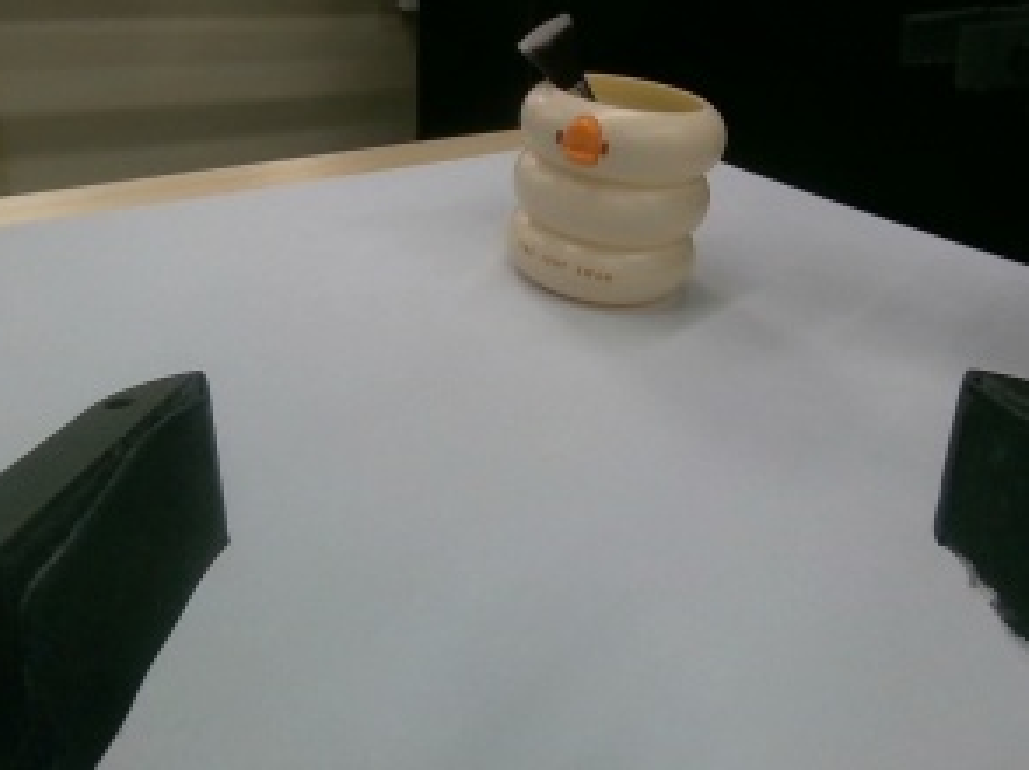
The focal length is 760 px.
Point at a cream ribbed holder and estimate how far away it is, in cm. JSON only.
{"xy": [621, 148], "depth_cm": 34.3}
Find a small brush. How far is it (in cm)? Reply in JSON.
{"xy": [547, 43], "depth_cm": 35.9}
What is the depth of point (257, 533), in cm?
23.1
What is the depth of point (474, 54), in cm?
151.8
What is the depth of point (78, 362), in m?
0.29
